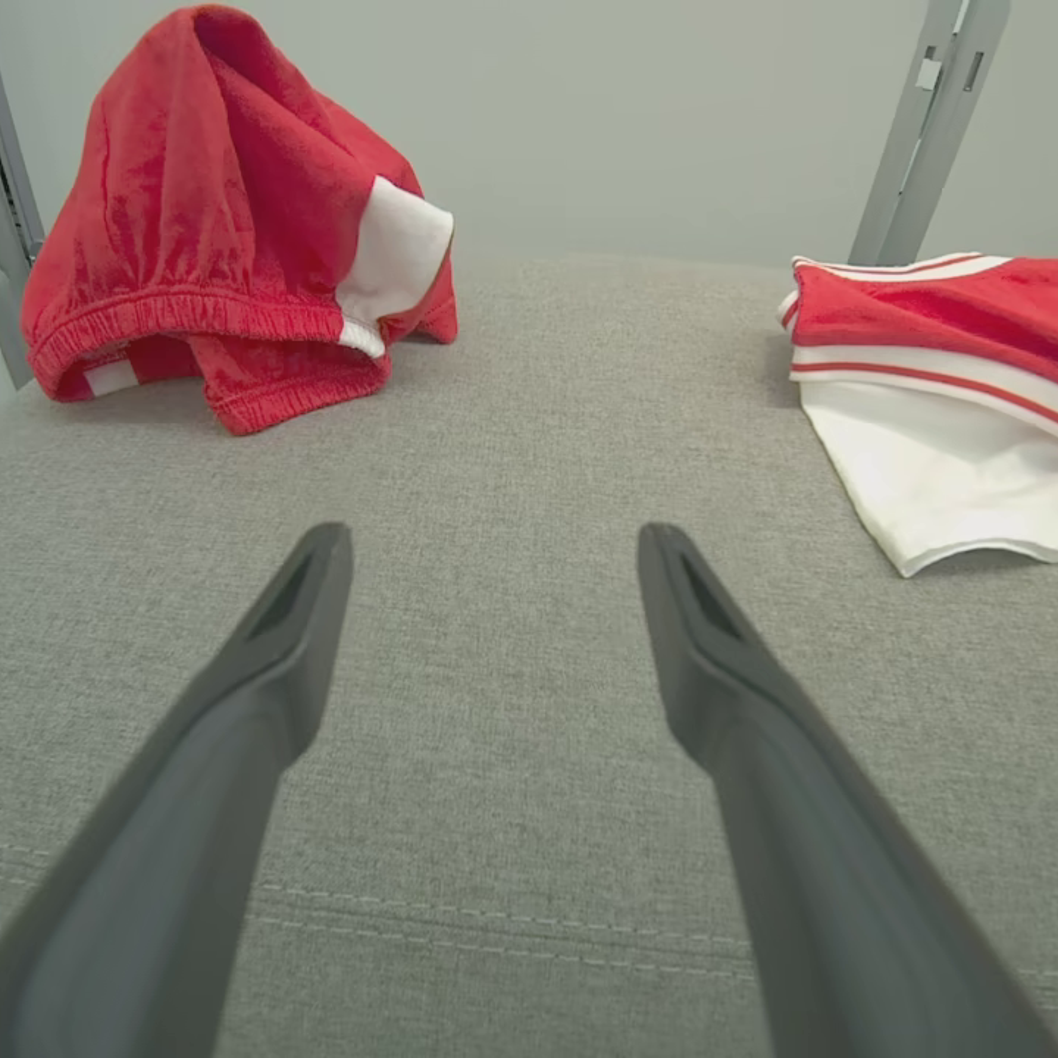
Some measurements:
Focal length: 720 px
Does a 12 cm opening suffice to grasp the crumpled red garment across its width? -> nope
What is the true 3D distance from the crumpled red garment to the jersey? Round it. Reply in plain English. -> About 32 cm apart.
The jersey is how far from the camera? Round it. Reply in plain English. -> It's 29 cm away.
